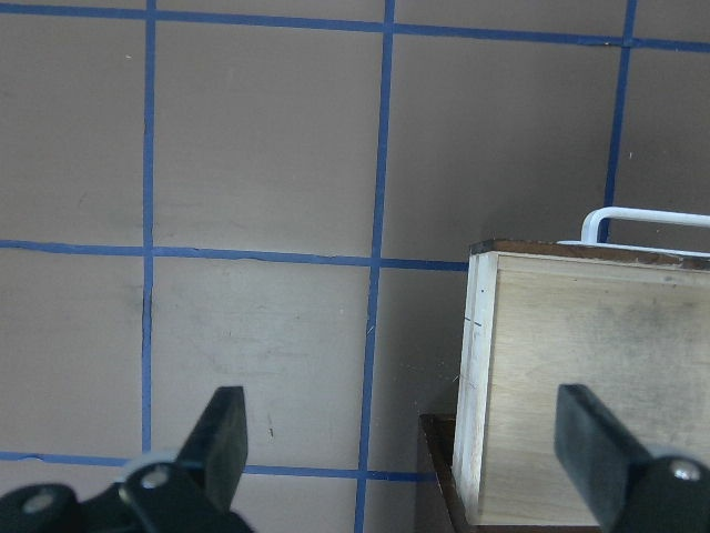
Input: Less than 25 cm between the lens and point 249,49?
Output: no
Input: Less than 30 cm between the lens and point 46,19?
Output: no
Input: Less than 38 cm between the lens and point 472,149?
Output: no
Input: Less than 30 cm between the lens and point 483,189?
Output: no
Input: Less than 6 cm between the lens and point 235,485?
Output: no
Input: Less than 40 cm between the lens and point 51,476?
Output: no
